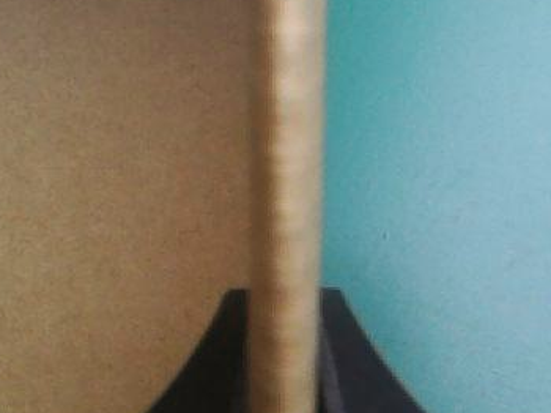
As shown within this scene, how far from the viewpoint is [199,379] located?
93 mm

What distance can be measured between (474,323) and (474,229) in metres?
0.041

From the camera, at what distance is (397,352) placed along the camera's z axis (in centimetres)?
33.7

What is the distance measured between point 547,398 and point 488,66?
0.492ft

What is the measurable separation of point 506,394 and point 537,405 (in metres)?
0.012

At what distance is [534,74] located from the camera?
36.2cm

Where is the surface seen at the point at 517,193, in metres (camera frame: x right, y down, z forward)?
(0.108, -0.006, 0.348)

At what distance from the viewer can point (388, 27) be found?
383mm

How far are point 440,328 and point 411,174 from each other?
71 millimetres

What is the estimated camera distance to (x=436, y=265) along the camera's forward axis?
0.345 meters

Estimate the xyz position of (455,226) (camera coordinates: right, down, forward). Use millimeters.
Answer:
(80, 9, 349)

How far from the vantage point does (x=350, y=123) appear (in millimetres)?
372

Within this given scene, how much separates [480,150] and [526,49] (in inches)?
2.20

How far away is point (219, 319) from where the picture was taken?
0.108 meters

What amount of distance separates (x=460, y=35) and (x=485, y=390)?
16.5 centimetres

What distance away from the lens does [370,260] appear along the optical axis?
0.351m

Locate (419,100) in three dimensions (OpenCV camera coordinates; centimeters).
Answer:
(6.9, -5.1, 36.9)

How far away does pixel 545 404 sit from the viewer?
12.64 inches
